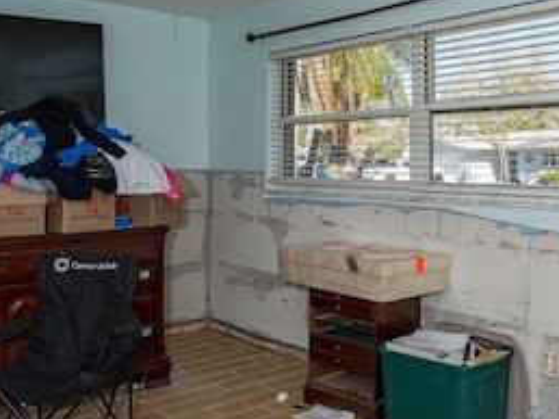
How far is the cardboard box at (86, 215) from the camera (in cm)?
380.5
